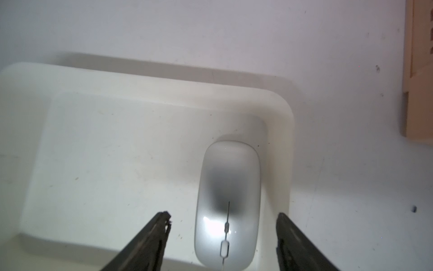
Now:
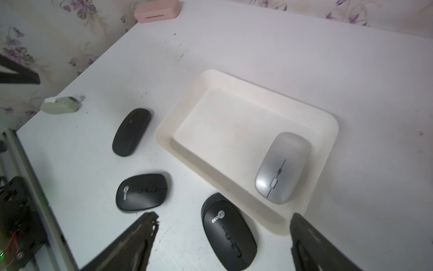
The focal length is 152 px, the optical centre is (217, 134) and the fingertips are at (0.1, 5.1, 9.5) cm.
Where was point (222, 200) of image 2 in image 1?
out of view
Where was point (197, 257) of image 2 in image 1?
out of view
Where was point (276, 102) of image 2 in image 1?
[183, 92]
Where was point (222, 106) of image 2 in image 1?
[94, 128]
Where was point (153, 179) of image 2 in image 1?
out of view
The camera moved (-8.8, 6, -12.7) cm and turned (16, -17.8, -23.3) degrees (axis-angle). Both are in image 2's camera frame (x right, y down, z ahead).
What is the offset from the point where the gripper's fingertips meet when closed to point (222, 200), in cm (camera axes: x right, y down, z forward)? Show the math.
In image 1: out of view, so can't triangulate
Depth by eye ≈ 23.0 cm
Right of the camera ≈ 0.7 cm
Down from the camera ≈ 9.3 cm
Offset = (right, down, depth) - fingertips = (0.7, 9.3, 23.0) - (0.1, 5.1, 9.5) = (0.6, 4.2, 13.5) cm
Between the fingers? no
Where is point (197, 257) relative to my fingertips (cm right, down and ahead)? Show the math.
In image 1: out of view, so can't triangulate
Depth by eye ≈ 23.1 cm
Right of the camera ≈ -3.0 cm
Down from the camera ≈ 17.4 cm
Offset = (right, down, depth) - fingertips = (-3.0, 17.4, 23.1) - (0.1, 5.1, 9.5) = (-3.1, 12.3, 13.6) cm
Between the fingers? no
